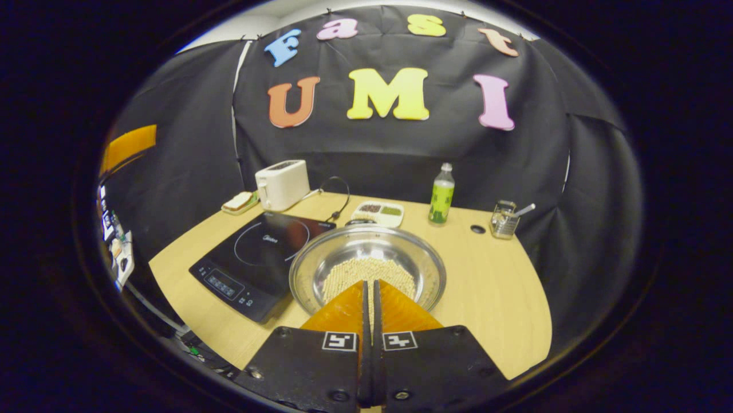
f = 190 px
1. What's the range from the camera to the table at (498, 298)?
About 27.8 cm from the camera.
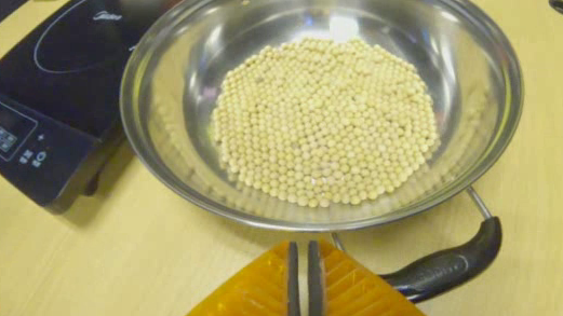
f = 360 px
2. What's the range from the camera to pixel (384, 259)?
About 20.6 cm from the camera.
